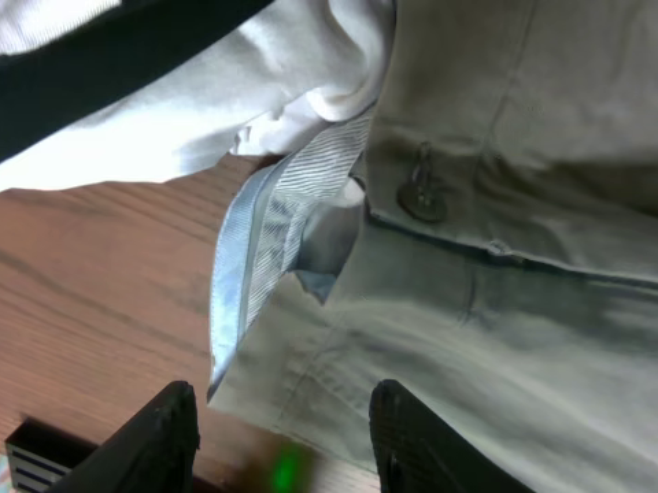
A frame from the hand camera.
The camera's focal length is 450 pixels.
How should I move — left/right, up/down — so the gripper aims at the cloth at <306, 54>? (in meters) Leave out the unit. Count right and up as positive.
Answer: 0.007, 0.065
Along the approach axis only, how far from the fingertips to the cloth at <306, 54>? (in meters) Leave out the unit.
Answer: 0.080
